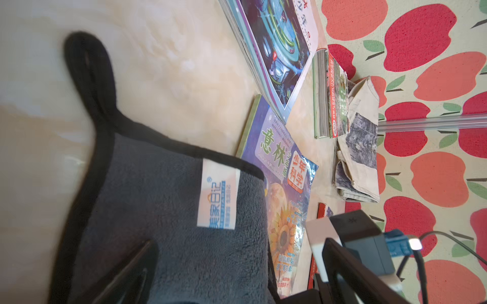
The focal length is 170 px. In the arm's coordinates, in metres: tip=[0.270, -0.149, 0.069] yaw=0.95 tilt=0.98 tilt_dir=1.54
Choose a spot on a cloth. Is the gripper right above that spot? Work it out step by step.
Cloth: at (171, 236)
Going straight down, the gripper lands at: (203, 228)
Offset right in the picture: about -0.019 m
Offset up in the picture: about 0.000 m
Picture right, in the arm's axes = (cos(yaw), sin(yaw)) = (cos(0.95), sin(0.95)) = (0.582, 0.813)
Picture up, in the arm's axes = (-sin(yaw), cos(yaw)) = (-0.813, 0.582)
Move = offset right * picture right + offset up * picture up = -0.019 * (0.582, 0.813) + 0.000 * (-0.813, 0.582) = (-0.011, -0.015) m
Target = tip + move = (0.270, -0.149) + (-0.011, -0.015) = (0.259, -0.164) m
Distance to move = sqrt((-0.011)^2 + (-0.015)^2) = 0.019 m
Lined up (within 0.02 m)? 0.019 < 0.02, so yes
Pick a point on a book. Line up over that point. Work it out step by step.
Book: at (279, 163)
Going straight down, the gripper lands at: (203, 228)
Offset right in the picture: about 0.139 m
Offset up in the picture: about 0.034 m
Picture right, in the arm's axes = (cos(yaw), sin(yaw)) = (cos(0.95), sin(0.95)) = (0.582, 0.813)
Picture up, in the arm's axes = (-sin(yaw), cos(yaw)) = (-0.813, 0.582)
Move = offset right * picture right + offset up * picture up = 0.139 * (0.582, 0.813) + 0.034 * (-0.813, 0.582) = (0.053, 0.133) m
Target = tip + move = (0.270, -0.149) + (0.053, 0.133) = (0.323, -0.016) m
Distance to move = sqrt(0.053^2 + 0.133^2) = 0.143 m
Lined up before moving (within 0.02 m)? 0.143 >= 0.02, so no
